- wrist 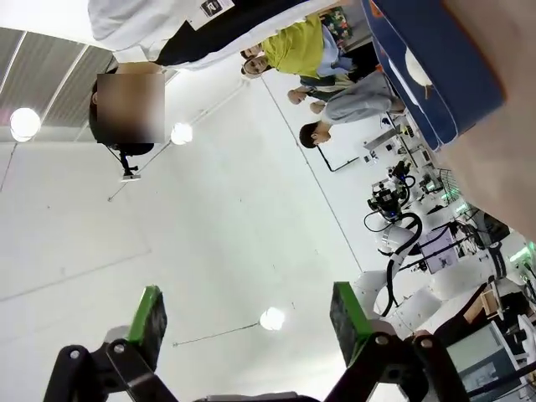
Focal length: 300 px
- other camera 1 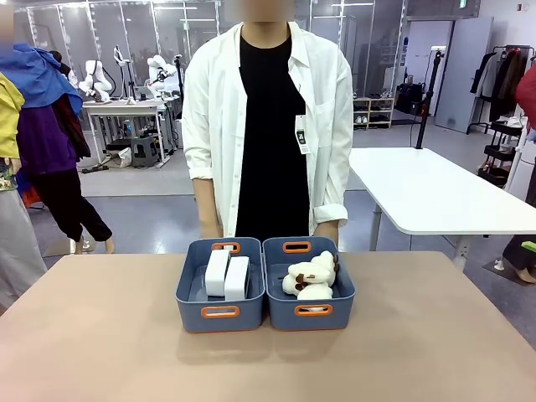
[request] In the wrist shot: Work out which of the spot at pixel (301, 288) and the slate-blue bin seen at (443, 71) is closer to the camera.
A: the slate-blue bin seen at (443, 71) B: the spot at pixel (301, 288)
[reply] A
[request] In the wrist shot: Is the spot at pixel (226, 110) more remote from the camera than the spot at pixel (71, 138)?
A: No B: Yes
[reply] B
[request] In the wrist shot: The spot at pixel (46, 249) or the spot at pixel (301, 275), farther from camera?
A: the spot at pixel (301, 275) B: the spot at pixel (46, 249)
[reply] A
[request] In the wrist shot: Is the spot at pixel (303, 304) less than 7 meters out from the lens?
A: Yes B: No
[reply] A
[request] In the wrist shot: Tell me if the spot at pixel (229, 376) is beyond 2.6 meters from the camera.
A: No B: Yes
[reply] B
